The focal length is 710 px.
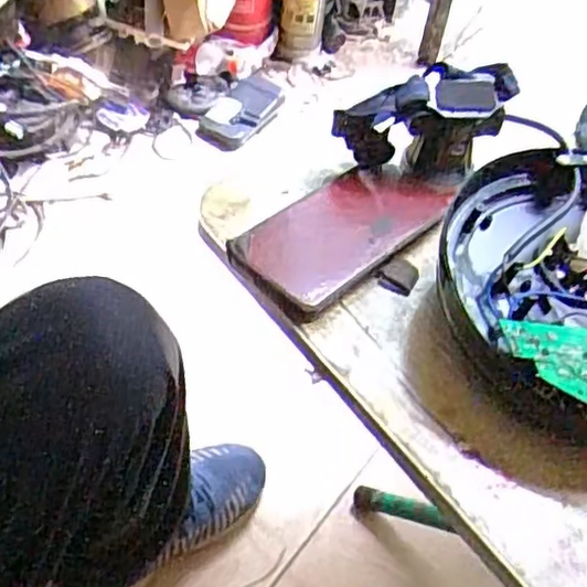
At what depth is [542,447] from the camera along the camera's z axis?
0.412 metres

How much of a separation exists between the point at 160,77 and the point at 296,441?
81.5 cm

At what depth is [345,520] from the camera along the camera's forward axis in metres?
0.869

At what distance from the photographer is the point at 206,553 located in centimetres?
81.9

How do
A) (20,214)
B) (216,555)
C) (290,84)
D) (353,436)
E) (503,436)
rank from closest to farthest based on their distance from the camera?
1. (503,436)
2. (216,555)
3. (353,436)
4. (20,214)
5. (290,84)

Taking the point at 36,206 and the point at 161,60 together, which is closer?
the point at 36,206

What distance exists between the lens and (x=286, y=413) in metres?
1.035

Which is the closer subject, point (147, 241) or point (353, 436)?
point (353, 436)

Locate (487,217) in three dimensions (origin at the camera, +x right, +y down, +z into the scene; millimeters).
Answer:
(134, -53, 499)

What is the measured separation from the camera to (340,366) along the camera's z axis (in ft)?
1.472

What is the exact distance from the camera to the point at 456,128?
532 millimetres

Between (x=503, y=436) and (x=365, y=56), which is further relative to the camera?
(x=365, y=56)

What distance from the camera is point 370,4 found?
5.237ft

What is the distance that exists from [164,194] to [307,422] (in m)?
0.486

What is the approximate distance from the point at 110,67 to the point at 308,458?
0.847 meters

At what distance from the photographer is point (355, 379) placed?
1.454 ft

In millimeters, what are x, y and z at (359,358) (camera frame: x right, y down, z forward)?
(42, 41, 454)

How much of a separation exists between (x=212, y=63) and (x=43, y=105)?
14.58 inches

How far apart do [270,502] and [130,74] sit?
84.5cm

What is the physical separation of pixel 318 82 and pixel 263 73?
11.9 cm

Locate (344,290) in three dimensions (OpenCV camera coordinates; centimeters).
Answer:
(3.5, -0.2, 48.3)

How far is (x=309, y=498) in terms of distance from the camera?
95.2 centimetres

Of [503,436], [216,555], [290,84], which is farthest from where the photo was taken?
[290,84]
